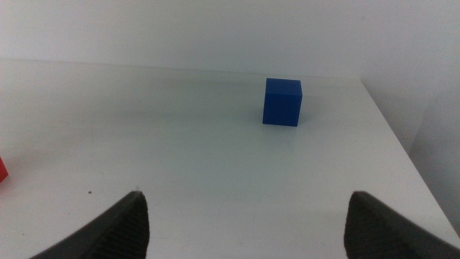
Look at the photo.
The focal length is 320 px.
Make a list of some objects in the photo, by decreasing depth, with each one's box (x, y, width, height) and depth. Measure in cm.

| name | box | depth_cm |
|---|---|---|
| blue cube | [263, 78, 40, 49] | 44.2 |
| red block | [0, 158, 9, 24] | 35.6 |

